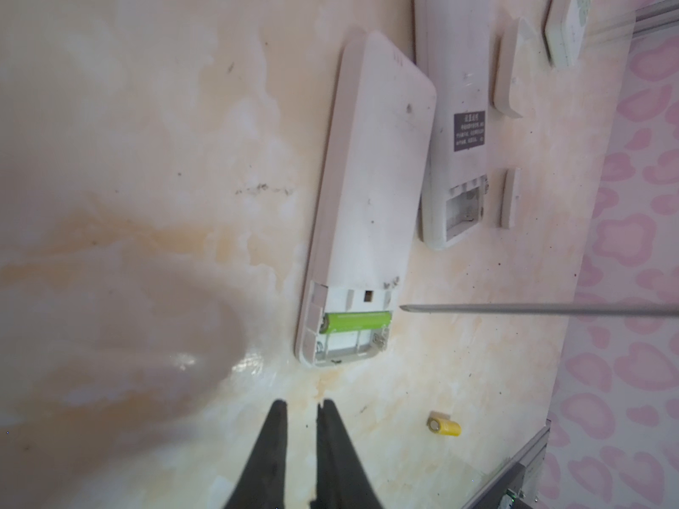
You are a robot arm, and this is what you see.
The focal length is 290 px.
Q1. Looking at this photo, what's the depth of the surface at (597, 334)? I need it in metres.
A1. 0.610 metres

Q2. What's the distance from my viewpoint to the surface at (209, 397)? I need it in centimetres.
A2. 9.6 centimetres

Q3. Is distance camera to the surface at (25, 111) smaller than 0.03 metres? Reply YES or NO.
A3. NO

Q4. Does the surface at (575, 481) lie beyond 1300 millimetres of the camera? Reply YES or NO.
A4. NO

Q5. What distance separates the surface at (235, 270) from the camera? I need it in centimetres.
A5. 9.7 centimetres

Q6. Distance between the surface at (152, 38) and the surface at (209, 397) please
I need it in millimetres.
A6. 106 millimetres

